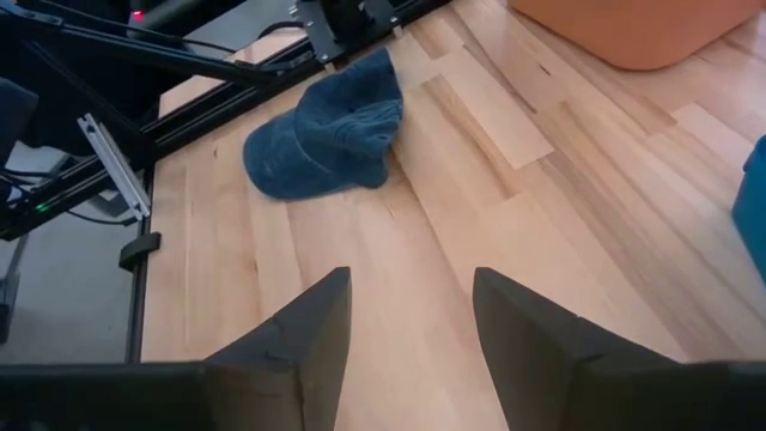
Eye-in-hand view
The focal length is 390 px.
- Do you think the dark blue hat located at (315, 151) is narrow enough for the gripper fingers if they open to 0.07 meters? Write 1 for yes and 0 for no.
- 0
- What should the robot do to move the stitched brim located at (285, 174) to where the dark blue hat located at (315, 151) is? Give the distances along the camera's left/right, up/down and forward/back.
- right: 0.036 meters; up: 0.022 meters; back: 0.019 meters
